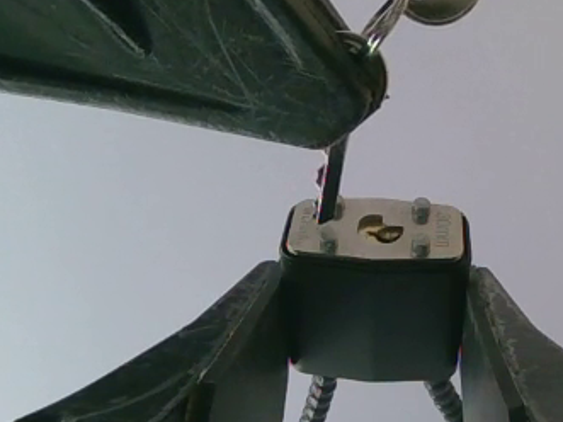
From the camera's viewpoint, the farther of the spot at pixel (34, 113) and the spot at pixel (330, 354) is the spot at pixel (34, 113).
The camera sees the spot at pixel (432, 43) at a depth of 71.4 centimeters.
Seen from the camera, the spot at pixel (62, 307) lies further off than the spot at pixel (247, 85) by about 67.0 centimeters.
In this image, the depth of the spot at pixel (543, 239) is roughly 71.1 centimeters.
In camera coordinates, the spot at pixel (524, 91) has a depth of 70.4 centimeters.
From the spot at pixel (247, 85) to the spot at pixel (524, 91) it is 64.9 centimeters.
